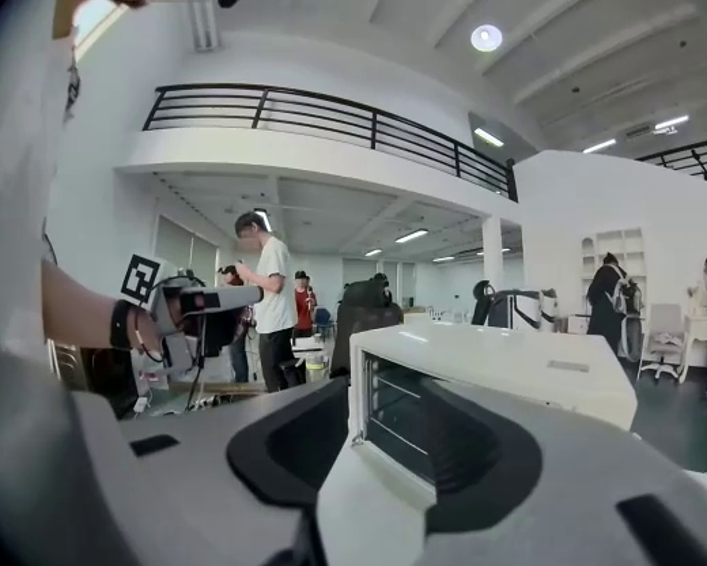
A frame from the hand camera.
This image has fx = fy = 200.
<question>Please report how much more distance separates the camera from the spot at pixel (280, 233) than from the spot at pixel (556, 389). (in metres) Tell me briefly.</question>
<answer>Close to 5.08 m.</answer>
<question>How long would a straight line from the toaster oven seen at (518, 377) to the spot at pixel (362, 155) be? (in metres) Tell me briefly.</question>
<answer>2.73 m or so.</answer>
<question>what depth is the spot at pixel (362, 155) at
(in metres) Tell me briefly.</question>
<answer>I'd estimate 2.30 m.</answer>
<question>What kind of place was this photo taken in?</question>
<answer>A large white indoor hall</answer>
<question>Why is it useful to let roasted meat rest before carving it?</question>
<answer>Resting helps the meat hold on to its juices when it is cut.</answer>
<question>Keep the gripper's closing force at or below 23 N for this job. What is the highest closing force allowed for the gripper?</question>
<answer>23 N</answer>
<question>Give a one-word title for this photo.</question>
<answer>Workspace</answer>
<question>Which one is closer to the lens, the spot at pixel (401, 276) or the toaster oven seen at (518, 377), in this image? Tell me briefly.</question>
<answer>It looks like the toaster oven seen at (518, 377) is nearer.</answer>
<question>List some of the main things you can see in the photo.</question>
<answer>Oven, people, railing, shelf, chair, ceiling lights</answer>
